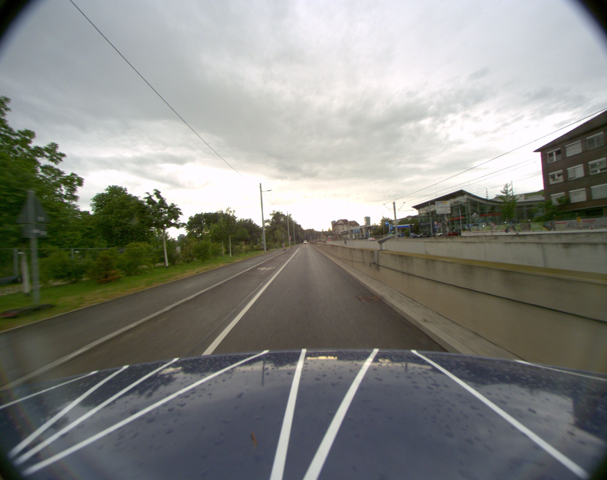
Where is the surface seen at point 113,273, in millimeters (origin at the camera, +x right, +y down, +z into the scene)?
(-8341, 1357, 9292)

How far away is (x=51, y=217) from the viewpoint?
21.3 feet

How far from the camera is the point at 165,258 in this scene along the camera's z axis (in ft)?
54.4

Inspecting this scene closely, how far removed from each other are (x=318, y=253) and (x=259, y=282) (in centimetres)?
1846

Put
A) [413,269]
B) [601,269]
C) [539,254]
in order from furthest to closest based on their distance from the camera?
1. [539,254]
2. [601,269]
3. [413,269]

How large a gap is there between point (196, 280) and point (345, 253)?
314 inches

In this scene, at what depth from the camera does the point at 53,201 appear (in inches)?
273

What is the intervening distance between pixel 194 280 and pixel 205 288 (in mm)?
2671

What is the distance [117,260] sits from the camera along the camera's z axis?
10457mm

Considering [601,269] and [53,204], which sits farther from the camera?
[601,269]

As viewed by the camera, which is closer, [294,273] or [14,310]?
[14,310]

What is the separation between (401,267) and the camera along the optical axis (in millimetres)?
5054

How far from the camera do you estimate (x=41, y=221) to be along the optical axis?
513 cm

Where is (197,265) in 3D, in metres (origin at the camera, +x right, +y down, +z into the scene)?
(-8.68, 1.86, 17.25)

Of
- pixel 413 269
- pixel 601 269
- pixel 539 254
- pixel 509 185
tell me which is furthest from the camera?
pixel 509 185

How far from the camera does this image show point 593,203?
3282 cm

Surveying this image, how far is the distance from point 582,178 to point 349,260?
160 ft

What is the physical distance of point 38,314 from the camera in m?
5.00

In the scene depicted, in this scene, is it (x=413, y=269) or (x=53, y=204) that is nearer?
(x=413, y=269)

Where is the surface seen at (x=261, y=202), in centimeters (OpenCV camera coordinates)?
(-682, -628, 3391)

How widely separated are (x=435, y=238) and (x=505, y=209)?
35.0m

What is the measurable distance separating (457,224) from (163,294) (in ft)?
240

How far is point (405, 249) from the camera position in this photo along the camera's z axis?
82.4 feet
